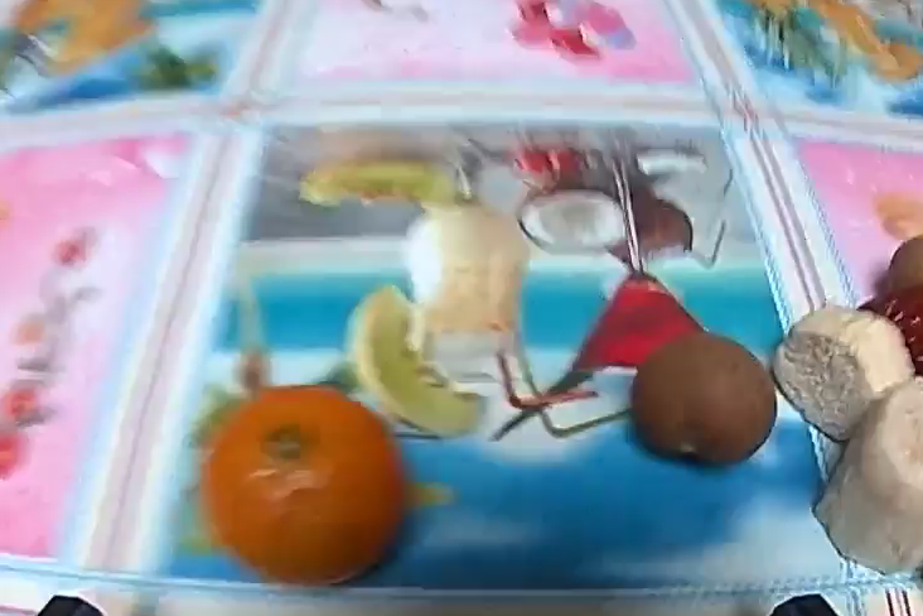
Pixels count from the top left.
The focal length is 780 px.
### I need the width of the orange at (304, 485). [m] Digits only.
0.031

### How long would a straight line from the brown round fruit at (704, 399) to the orange at (304, 485) be? [m] Digits only.
0.065

